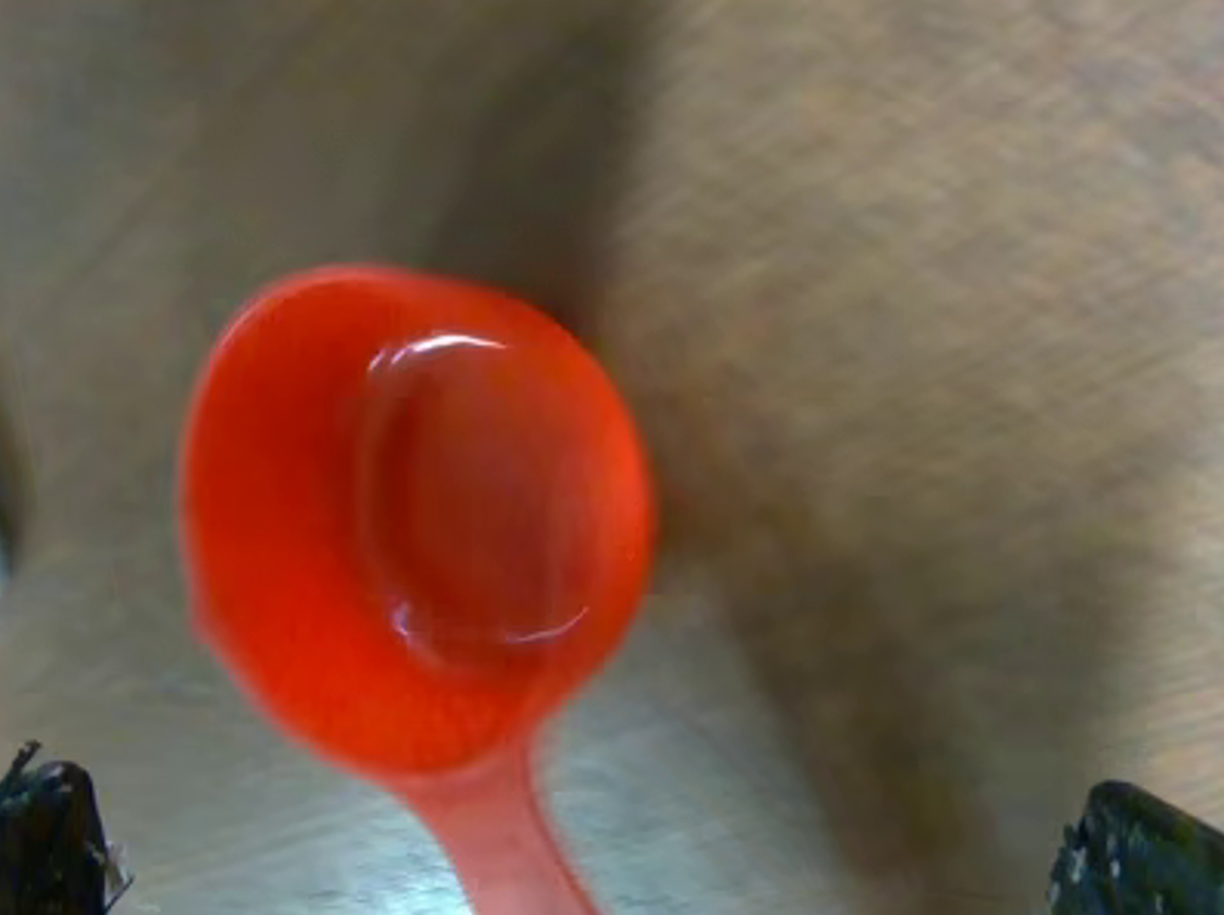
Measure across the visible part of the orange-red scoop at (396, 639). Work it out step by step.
Real size ≈ 5.3 cm
Edge pixels: (208, 639), (618, 639)
Apparent size = 618 - 208 = 410 px
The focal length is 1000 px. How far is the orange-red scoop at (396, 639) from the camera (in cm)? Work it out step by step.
Distance = focal length × real size / apparent size = 1000 × 5.3 / 410 = 12.9 cm
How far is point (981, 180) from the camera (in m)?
0.104
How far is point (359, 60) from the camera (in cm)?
13.7
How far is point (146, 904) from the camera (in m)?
0.204
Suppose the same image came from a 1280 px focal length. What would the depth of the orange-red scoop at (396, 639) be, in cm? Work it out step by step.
Distance = focal length × real size / apparent size = 1280 × 5.3 / 410 = 16.5 cm
